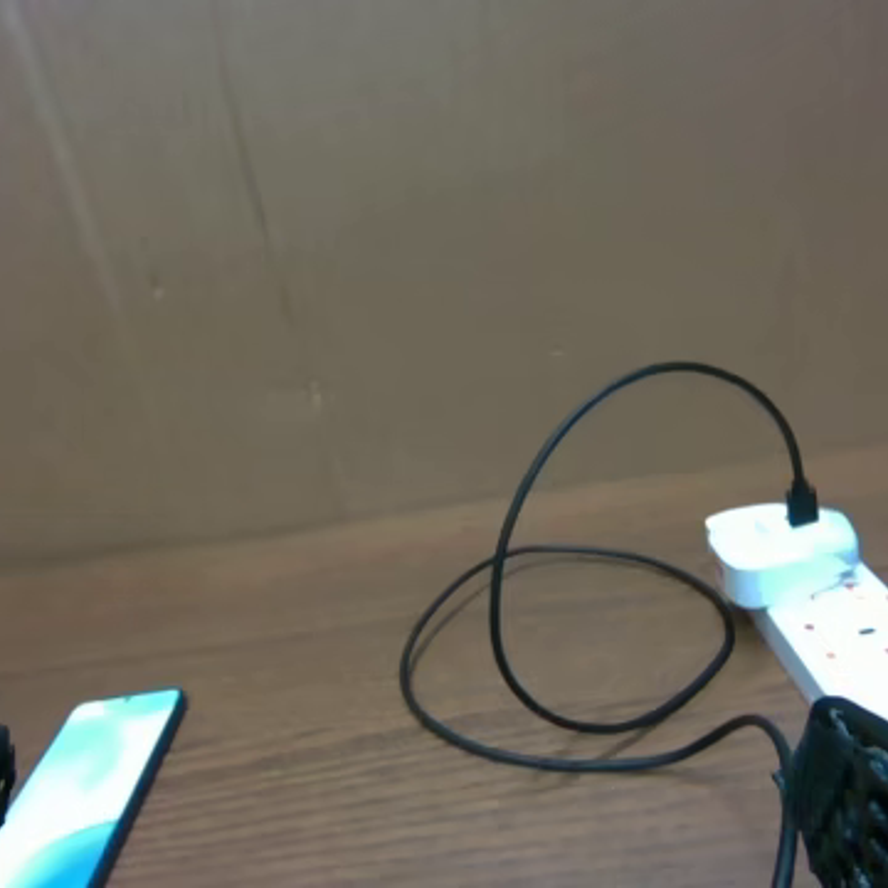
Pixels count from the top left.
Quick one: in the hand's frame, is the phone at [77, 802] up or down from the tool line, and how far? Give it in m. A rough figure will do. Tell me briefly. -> Jog 0.27 m down.
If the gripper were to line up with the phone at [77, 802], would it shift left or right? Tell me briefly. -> I'd say left.
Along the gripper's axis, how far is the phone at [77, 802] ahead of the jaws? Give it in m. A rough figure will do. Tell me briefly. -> The phone at [77, 802] is 0.23 m ahead.
